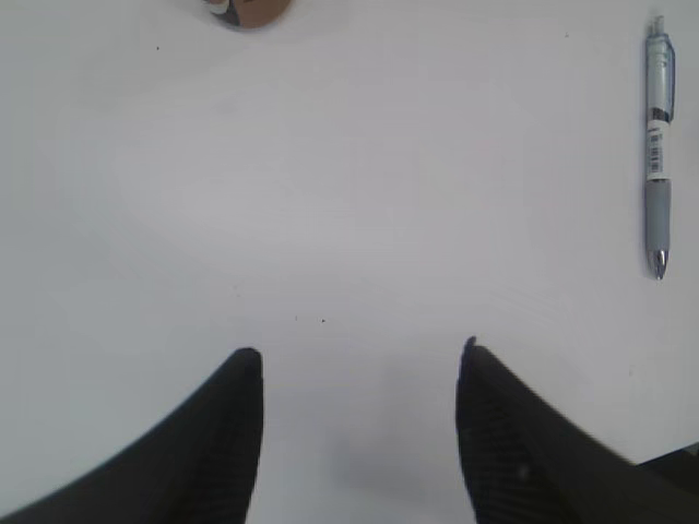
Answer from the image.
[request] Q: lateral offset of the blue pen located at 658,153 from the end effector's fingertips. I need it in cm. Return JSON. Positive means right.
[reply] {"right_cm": 16.9}
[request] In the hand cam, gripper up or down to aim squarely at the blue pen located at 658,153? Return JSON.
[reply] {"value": "up"}
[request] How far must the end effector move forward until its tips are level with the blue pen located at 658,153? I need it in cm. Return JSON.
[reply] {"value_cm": 20.3}
